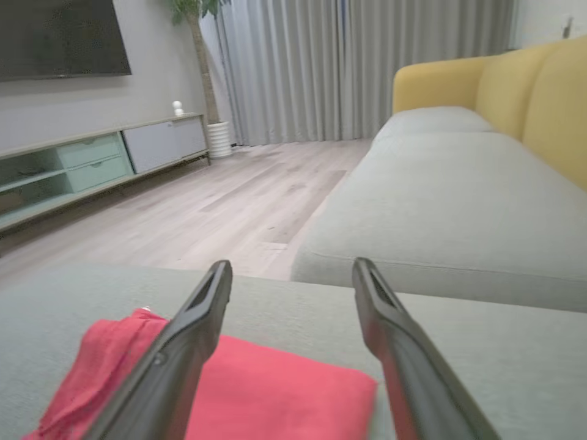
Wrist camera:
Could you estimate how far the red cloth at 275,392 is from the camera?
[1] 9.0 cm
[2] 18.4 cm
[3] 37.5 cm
2

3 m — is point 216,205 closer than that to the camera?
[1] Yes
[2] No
1

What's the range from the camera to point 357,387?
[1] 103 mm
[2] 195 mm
2

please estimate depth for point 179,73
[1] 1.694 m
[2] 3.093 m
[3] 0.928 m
2

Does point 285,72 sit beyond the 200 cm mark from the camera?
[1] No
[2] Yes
2

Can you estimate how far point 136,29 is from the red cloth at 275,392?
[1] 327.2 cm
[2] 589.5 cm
1

